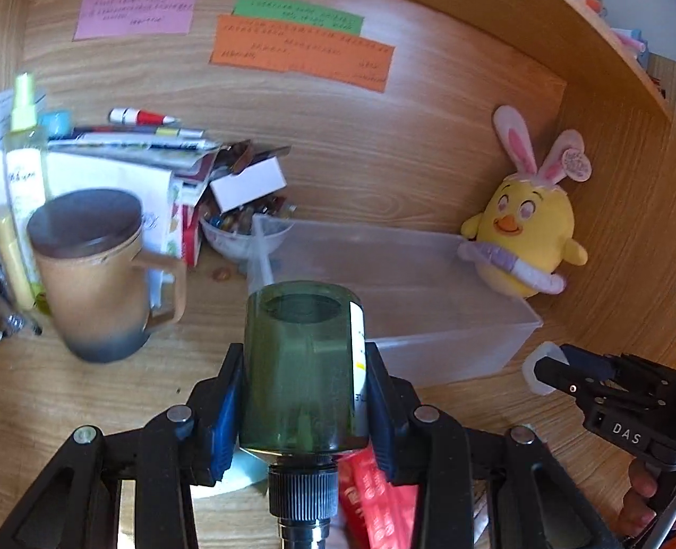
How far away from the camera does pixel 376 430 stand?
0.280 ft

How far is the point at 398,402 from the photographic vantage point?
85 mm

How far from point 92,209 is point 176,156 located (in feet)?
0.308

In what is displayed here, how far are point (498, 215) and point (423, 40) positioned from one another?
0.256 metres

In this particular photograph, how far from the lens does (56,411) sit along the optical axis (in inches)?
6.19

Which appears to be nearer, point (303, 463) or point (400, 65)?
point (303, 463)

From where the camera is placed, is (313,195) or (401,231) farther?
(313,195)

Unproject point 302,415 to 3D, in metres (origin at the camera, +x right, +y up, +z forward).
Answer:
(-0.009, -0.038, 0.082)

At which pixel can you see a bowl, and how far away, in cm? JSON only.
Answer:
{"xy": [241, 240], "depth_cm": 33.0}

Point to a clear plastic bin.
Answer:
(453, 352)

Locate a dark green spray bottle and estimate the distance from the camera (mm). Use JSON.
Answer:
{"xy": [299, 384], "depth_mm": 86}

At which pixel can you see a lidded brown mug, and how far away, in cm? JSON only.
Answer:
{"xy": [103, 272], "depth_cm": 17.1}

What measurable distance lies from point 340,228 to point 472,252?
16.0cm

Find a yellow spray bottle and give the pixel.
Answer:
[26,161]

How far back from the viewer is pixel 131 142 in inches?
9.76

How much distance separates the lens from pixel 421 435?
0.073m

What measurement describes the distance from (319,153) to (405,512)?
39.0cm

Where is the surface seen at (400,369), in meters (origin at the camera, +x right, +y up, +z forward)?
(0.052, -0.077, 0.255)

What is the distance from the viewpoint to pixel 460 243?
384 millimetres

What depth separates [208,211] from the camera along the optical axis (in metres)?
0.333

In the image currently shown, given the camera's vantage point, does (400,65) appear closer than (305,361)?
No

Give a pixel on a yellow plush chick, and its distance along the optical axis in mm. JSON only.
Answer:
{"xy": [525, 235], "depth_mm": 372}

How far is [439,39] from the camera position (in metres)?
0.329
